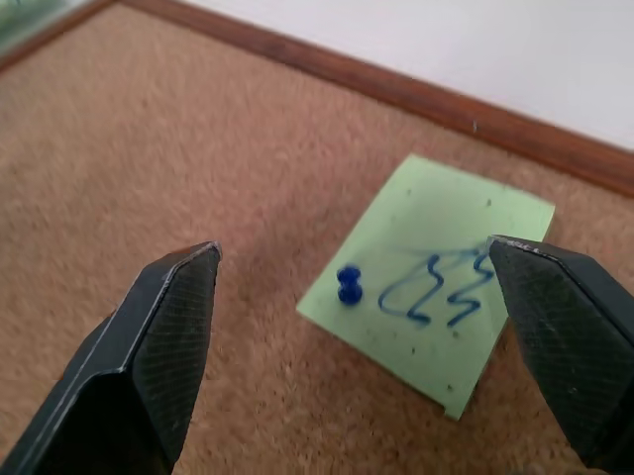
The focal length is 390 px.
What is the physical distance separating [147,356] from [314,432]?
0.059 m

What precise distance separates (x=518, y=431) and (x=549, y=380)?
2.6cm

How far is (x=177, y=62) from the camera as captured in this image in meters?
0.211

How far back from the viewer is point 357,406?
0.345 ft

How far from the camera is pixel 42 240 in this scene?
155 mm

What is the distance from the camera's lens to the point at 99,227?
154 mm

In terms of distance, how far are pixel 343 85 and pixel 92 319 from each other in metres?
0.139

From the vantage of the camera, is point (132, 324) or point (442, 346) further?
point (442, 346)

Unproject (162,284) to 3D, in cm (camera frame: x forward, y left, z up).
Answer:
(7.2, 2.7, -0.9)

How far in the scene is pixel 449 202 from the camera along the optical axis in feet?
0.444

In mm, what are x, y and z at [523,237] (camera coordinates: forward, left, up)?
(124, -67, 0)

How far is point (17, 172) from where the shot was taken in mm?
181

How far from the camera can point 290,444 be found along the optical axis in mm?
102

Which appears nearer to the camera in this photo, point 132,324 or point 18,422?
point 132,324

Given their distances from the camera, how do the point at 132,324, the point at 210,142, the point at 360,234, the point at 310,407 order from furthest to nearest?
the point at 210,142 → the point at 360,234 → the point at 310,407 → the point at 132,324

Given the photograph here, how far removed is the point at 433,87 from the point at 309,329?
11.6 centimetres

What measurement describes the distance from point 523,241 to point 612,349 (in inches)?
1.33

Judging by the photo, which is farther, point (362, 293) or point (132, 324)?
point (362, 293)

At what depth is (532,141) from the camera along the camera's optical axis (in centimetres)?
14.3

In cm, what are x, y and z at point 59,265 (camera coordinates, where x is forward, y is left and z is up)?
(14.7, 9.5, -1.1)

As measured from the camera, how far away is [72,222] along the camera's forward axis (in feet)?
0.518

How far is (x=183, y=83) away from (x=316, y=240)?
0.401 ft

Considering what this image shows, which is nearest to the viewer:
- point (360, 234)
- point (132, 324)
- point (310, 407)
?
point (132, 324)
